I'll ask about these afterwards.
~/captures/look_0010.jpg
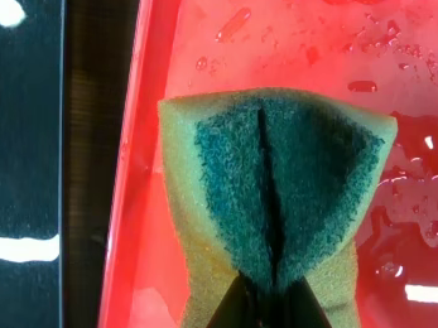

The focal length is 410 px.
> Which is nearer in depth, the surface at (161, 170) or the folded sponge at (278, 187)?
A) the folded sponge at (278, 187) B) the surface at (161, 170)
A
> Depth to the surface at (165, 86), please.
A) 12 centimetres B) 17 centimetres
B
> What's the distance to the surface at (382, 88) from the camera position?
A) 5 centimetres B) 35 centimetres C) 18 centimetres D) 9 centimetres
C
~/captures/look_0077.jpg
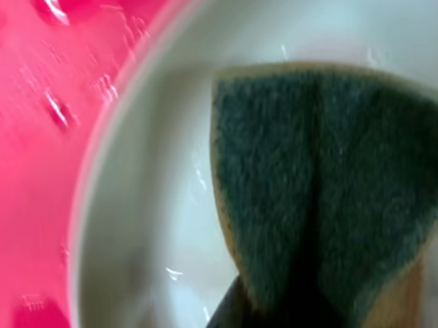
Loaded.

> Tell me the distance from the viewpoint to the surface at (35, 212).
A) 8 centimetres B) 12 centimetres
B
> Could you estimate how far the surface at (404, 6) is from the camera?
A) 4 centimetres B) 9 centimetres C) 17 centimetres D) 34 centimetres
B
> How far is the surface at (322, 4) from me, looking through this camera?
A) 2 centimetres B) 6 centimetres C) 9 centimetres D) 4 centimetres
C
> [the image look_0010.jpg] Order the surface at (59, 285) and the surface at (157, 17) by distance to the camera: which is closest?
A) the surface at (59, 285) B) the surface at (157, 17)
B
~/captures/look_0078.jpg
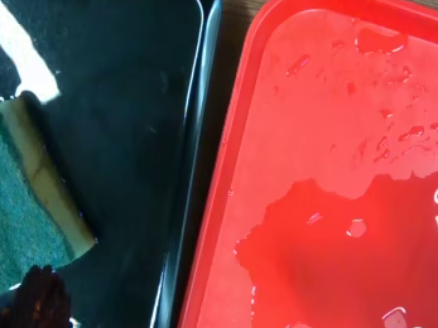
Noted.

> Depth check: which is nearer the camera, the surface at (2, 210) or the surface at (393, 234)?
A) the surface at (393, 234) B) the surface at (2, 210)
B
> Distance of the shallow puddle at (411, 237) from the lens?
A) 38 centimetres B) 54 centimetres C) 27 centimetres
C
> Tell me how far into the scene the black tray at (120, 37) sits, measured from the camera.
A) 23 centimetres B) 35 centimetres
A
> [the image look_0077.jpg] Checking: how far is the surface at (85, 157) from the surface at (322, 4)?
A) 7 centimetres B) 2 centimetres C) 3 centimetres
A
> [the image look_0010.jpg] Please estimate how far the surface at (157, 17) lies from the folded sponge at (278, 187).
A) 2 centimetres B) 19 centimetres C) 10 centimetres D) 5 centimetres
C
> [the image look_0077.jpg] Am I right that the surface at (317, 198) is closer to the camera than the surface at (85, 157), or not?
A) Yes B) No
A
